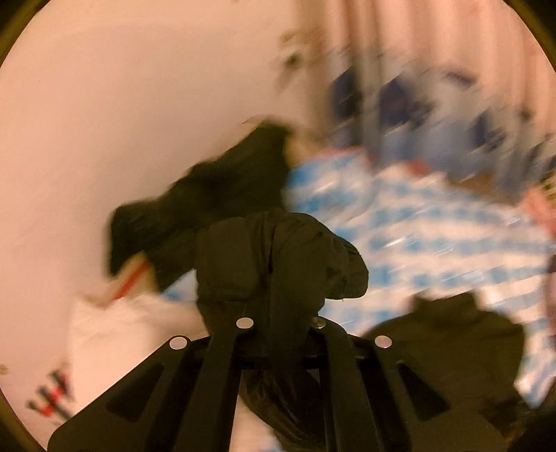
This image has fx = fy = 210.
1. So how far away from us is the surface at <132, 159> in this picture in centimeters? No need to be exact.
40
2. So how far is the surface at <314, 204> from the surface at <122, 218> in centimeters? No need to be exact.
40
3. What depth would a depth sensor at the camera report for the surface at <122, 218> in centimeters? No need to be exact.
31
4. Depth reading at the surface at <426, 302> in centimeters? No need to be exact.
37
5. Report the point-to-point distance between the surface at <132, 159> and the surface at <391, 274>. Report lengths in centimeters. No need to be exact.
69
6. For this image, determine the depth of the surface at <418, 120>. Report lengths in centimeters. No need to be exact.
61
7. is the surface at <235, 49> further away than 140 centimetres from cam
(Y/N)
N
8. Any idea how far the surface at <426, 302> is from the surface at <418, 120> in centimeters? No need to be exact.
65
